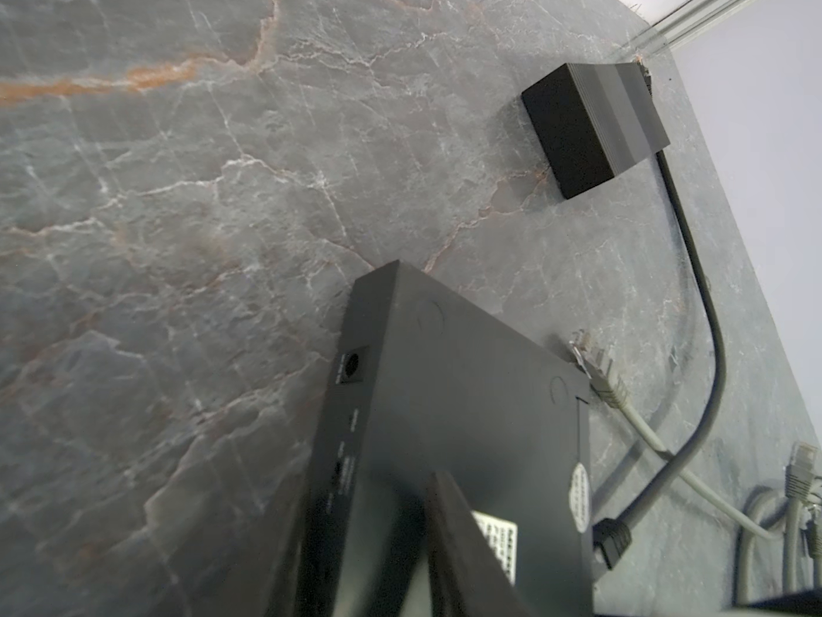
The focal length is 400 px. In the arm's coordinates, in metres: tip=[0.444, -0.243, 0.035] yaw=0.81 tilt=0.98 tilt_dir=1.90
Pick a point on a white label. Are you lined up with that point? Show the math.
White label: at (577, 492)
Spot straight below the gripper: (357, 502)
Offset right in the picture ~ 0.076 m
Offset up in the picture ~ -0.003 m
Picture right, in the arm's axes = (cos(yaw), sin(yaw)) = (cos(0.81), sin(0.81)) = (0.689, 0.724)
Picture up, in the arm's axes = (-sin(yaw), cos(yaw)) = (-0.724, 0.689)
Move = offset right * picture right + offset up * picture up = 0.076 * (0.689, 0.724) + (-0.003) * (-0.724, 0.689) = (0.055, 0.053) m
Target = tip + move = (0.444, -0.243) + (0.055, 0.053) = (0.499, -0.190) m
Distance to move = sqrt(0.055**2 + 0.053**2) = 0.076 m
Lined up (within 0.02 m)? 0.076 >= 0.02, so no
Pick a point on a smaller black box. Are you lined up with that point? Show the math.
Smaller black box: at (589, 106)
Spot straight below the gripper: (357, 502)
Offset right in the picture ~ 0.146 m
Offset up in the picture ~ 0.172 m
Picture right, in the arm's axes = (cos(yaw), sin(yaw)) = (cos(0.81), sin(0.81)) = (0.689, 0.724)
Picture up, in the arm's axes = (-sin(yaw), cos(yaw)) = (-0.724, 0.689)
Move = offset right * picture right + offset up * picture up = 0.146 * (0.689, 0.724) + 0.172 * (-0.724, 0.689) = (-0.024, 0.224) m
Target = tip + move = (0.444, -0.243) + (-0.024, 0.224) = (0.420, -0.019) m
Distance to move = sqrt((-0.024)**2 + 0.224**2) = 0.225 m
Lined up (within 0.02 m)? 0.225 >= 0.02, so no
